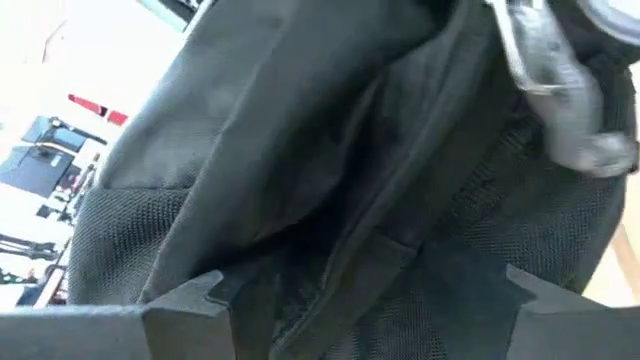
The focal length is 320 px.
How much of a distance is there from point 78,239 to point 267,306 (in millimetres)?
67

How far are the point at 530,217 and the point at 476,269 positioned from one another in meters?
0.031

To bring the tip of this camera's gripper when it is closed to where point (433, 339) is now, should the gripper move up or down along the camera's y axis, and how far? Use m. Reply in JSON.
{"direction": "down", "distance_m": 0.026}

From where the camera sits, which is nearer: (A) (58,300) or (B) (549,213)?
(B) (549,213)

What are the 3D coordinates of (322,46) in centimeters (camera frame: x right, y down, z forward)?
(0.0, -3.1, 7.4)

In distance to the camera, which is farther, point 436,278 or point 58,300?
point 58,300

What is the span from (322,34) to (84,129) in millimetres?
3189

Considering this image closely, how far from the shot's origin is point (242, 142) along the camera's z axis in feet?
0.245

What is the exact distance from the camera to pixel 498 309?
6.3 centimetres

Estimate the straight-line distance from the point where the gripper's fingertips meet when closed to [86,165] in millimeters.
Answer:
3038

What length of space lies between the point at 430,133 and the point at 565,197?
1.84 inches

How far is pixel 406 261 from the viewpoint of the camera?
0.089 meters

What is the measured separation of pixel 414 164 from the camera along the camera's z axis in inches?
3.05

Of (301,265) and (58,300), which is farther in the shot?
(58,300)

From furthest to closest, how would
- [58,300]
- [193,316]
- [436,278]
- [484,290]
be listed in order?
[58,300]
[436,278]
[484,290]
[193,316]

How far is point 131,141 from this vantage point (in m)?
0.105

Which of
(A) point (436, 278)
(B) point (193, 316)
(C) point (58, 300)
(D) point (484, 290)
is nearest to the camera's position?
(B) point (193, 316)

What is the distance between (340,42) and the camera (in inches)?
2.88

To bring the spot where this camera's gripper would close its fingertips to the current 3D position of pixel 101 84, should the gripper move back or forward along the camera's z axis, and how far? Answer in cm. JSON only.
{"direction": "forward", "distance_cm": 315.3}

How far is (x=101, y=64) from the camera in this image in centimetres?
324.9

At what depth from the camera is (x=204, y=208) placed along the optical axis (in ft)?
0.254

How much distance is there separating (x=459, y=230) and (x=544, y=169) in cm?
2.9

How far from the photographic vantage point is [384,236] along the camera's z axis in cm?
8.6

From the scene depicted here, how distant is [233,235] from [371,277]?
3.9cm

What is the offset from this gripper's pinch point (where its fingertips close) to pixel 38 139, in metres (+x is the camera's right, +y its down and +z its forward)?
(-2.053, -0.332, 2.192)

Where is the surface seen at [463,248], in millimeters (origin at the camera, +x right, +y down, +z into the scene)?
(38, 17, 86)

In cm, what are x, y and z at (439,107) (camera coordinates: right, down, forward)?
(2.7, -1.7, 7.4)
